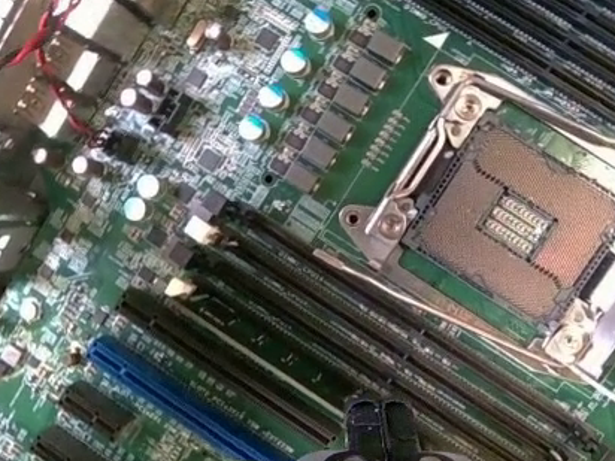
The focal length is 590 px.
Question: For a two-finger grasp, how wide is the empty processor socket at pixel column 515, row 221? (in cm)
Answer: ~5.9 centimetres.

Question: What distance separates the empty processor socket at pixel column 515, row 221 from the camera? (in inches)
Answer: ~7.8 inches.

